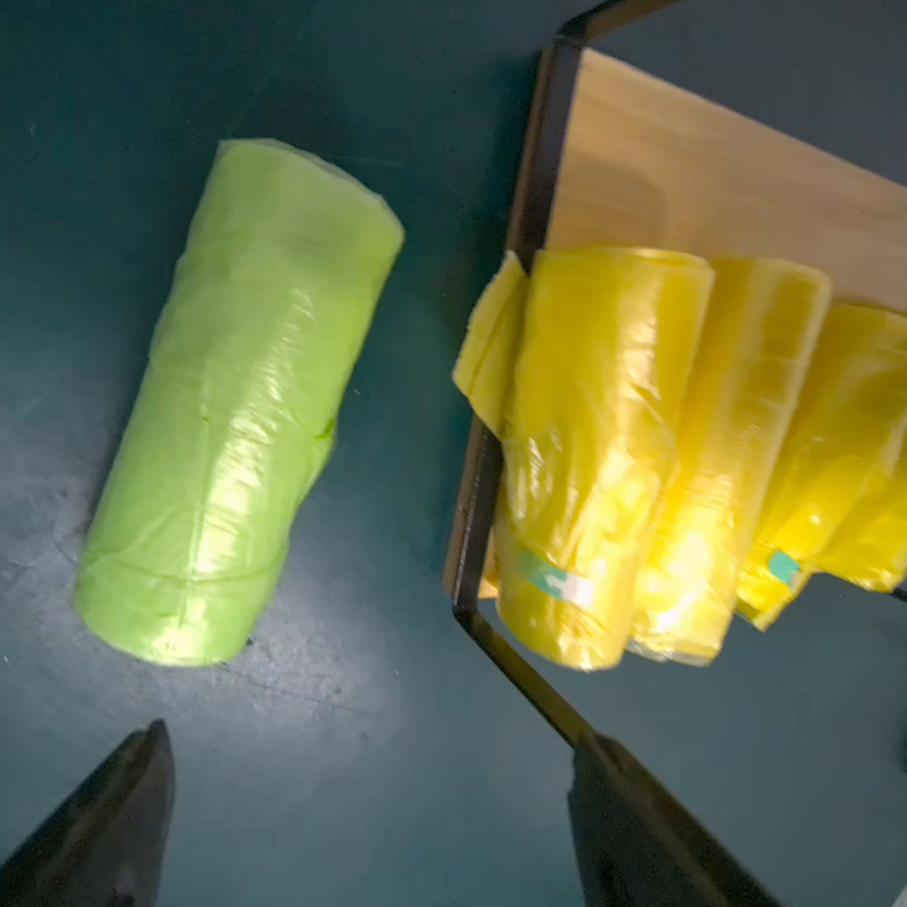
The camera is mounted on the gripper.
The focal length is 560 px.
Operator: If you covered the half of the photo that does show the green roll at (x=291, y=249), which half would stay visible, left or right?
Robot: Right
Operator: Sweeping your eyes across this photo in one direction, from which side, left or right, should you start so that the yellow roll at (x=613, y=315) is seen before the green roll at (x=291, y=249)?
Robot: Right
